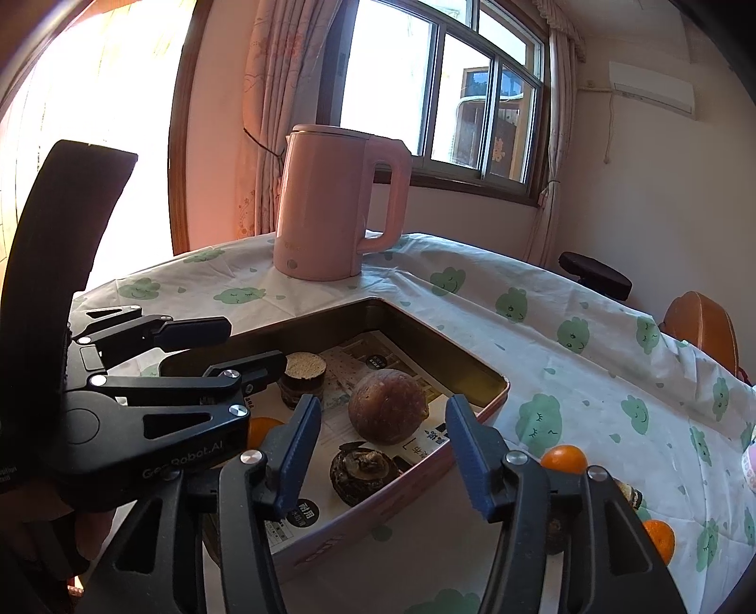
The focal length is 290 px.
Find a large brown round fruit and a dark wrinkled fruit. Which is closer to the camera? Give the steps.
Large brown round fruit: at (387, 404), depth ≈ 16.1 cm
Dark wrinkled fruit: at (360, 472), depth ≈ 13.5 cm
Compare the depths: 13.5 < 16.1
Closer: dark wrinkled fruit
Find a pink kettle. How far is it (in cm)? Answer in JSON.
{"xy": [329, 169], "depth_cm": 32.7}
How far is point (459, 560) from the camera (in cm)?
11.4
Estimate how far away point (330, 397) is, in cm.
21.3
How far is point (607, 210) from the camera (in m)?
1.65
